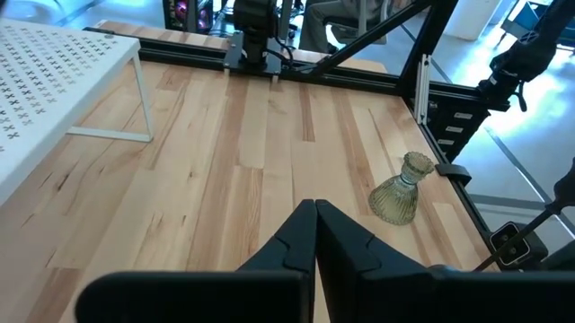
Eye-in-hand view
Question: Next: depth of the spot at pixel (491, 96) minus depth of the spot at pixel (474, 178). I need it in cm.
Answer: -127.5

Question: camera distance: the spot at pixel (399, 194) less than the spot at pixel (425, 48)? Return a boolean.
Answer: true

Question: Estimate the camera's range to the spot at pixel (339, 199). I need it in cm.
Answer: 44.1

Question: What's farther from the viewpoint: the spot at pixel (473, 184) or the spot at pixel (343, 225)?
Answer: spot at pixel (473, 184)

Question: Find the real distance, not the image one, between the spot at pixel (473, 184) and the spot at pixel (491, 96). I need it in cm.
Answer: 146.9

